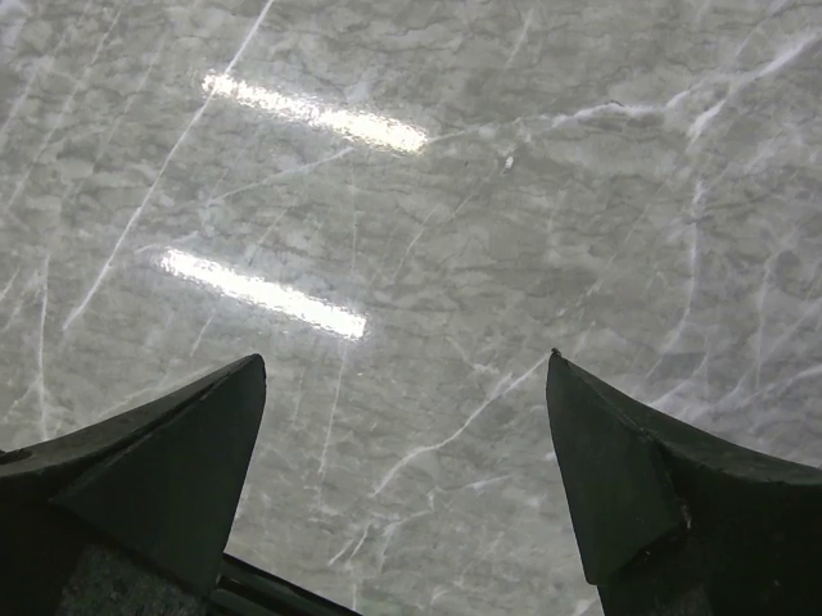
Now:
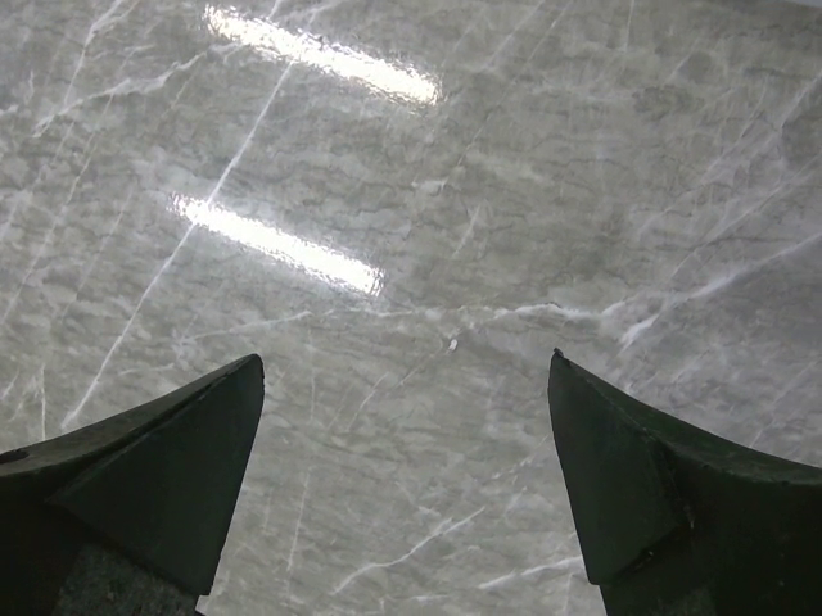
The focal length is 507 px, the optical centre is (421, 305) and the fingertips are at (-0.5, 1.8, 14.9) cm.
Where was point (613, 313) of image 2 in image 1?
[677, 105]
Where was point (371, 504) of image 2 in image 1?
[419, 370]
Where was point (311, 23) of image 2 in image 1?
out of view
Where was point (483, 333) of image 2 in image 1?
[541, 144]
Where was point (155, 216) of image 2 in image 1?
[187, 65]
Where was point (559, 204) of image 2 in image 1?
out of view
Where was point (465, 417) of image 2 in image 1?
[524, 246]
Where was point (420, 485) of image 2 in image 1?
[475, 337]
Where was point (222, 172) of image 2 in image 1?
[262, 8]
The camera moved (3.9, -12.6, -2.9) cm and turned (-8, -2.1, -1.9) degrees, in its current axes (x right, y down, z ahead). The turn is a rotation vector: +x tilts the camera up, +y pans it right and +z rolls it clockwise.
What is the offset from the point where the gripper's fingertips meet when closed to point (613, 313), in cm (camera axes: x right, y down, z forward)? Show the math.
Same point in image 1: (677, 105)
Lens distortion: small
Without the rotation = (677, 105) rotated by (8, 2.1, 1.9) degrees = (728, 23)
Parallax in y = 23 - 313 = -290 px
Pixels from centre = 23 - 305 = -282 px
Depth = (focal length × move down - pixels from centre × move ahead) / parallax = (507 × (-12.6) - (-282) × (-2.9)) / (-290) = (-6388.2 - 817.8) / (-290) = -7206 / (-290) = 24.8 cm
Right of the camera = (x - centre x) × depth / focal length = (613 - 421) × 24.8 / 507 = 9.4 cm
Down from the camera = (y - centre y) × depth / focal length = (313 - 305) × 24.8 / 507 = 0.4 cm
Offset = (right, down, depth) - fingertips = (9.4, 0.4, 24.8) - (-0.5, 1.8, 14.9) = (9.9, -1.4, 9.9) cm
Between the fingers? no
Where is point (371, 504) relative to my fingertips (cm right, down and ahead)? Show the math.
Same point in image 1: (419, 370)
Lens distortion: small
Without the rotation = (419, 370) rotated by (8, 2.1, 1.9) degrees = (437, 299)
Parallax in y = 299 - 504 = -205 px
Pixels from centre = 299 - 305 = -6 px
Depth = (focal length × move down - pixels from centre × move ahead) / parallax = (507 × (-12.6) - (-6) × (-2.9)) / (-205) = (-6388.2 - 17.4) / (-205) = -6405.6 / (-205) = 31.2 cm
Right of the camera = (x - centre x) × depth / focal length = (371 - 421) × 31.2 / 507 = -3.1 cm
Down from the camera = (y - centre y) × depth / focal length = (504 - 305) × 31.2 / 507 = 12.2 cm
Offset = (right, down, depth) - fingertips = (-3.1, 12.2, 31.2) - (-0.5, 1.8, 14.9) = (-2.6, 10.4, 16.3) cm
Between the fingers? no
